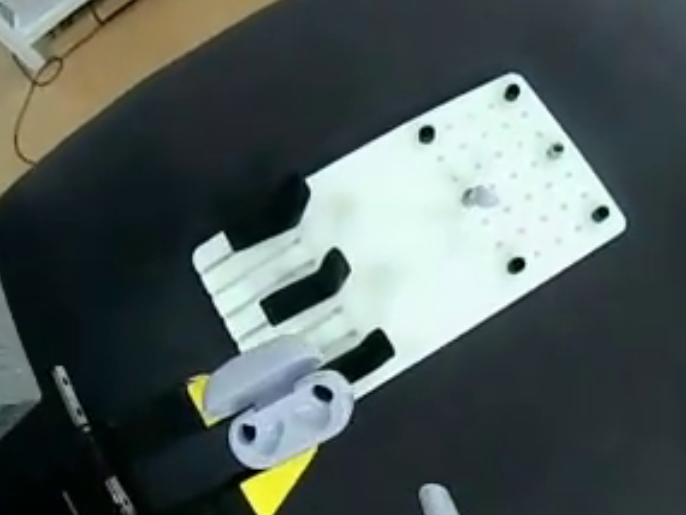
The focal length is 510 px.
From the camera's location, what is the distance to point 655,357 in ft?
1.067

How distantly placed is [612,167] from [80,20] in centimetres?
171.1

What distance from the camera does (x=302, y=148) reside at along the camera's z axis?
39.8 centimetres

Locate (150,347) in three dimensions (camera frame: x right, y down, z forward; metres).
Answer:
(-0.153, 0.064, 0.377)

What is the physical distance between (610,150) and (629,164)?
0.020m

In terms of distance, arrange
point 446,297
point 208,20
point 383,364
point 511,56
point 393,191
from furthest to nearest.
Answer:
point 208,20 → point 511,56 → point 393,191 → point 446,297 → point 383,364

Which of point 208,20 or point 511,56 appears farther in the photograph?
point 208,20

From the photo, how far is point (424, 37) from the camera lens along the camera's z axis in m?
0.411

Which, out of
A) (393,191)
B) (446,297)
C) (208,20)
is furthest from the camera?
(208,20)

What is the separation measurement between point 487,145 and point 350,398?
0.862 ft

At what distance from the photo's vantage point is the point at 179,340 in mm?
375

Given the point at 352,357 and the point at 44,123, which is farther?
the point at 44,123

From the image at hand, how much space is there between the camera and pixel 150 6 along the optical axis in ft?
4.709

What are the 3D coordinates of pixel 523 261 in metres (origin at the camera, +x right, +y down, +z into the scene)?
(0.124, 0.001, 0.339)

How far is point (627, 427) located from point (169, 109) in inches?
18.03

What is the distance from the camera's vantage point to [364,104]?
401 millimetres

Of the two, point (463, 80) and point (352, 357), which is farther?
point (463, 80)

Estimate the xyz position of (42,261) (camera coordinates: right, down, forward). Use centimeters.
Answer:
(-27.8, -1.0, 41.0)

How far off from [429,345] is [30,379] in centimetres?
34.4

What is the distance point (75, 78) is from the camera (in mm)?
1408

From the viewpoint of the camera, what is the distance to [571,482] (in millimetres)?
313

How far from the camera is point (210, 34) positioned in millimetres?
1362

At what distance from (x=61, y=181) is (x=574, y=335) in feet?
1.517
